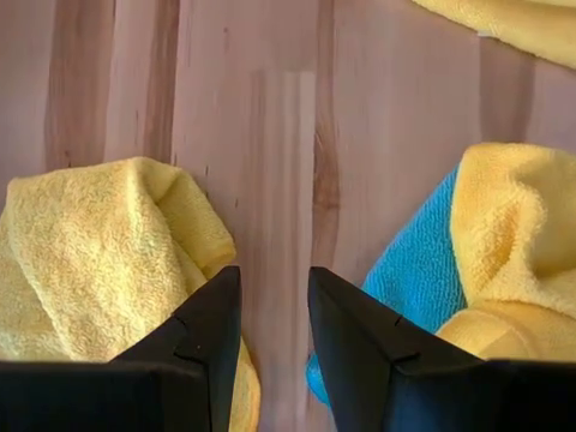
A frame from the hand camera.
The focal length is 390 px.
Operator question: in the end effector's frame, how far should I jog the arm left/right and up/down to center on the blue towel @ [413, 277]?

Right 7.4 centimetres, down 3.8 centimetres.

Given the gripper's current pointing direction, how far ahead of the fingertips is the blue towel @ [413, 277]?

7.6 centimetres.

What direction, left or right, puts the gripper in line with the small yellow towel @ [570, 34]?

Right.

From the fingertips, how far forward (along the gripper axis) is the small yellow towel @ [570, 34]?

13.4 centimetres.

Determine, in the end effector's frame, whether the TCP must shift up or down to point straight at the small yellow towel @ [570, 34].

Up.

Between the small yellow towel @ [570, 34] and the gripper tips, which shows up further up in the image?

The small yellow towel @ [570, 34].

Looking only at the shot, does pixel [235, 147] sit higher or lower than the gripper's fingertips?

Higher.

